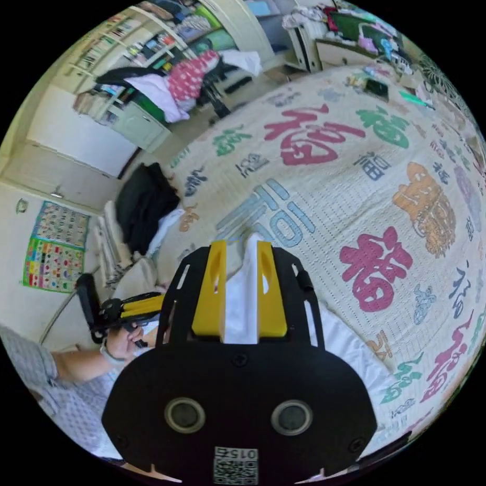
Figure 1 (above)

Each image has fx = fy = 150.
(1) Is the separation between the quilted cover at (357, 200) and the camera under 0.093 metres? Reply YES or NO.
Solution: NO.
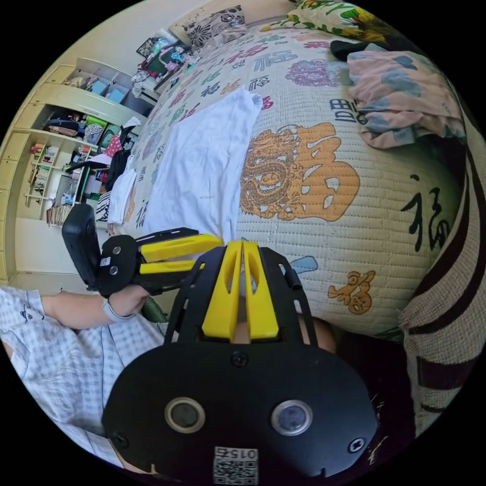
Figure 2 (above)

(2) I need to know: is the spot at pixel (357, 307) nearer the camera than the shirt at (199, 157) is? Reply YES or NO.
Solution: YES.
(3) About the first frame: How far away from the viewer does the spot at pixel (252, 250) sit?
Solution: 0.244 metres.
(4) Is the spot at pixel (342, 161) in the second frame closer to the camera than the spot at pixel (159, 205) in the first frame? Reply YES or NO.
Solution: YES.
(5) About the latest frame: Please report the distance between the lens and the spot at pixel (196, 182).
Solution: 0.253 metres.
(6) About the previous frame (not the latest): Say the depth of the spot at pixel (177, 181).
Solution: 0.371 metres.
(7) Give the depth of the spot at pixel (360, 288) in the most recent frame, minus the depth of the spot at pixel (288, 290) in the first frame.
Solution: 0.062 metres.
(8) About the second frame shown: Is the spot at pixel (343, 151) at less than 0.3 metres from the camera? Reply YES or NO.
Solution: YES.
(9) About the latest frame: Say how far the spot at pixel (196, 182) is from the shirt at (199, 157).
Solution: 0.051 metres.
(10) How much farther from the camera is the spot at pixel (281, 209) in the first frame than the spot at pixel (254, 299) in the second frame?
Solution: 0.164 metres.
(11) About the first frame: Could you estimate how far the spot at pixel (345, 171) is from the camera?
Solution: 0.201 metres.
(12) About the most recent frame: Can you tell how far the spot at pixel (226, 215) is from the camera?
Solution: 0.228 metres.
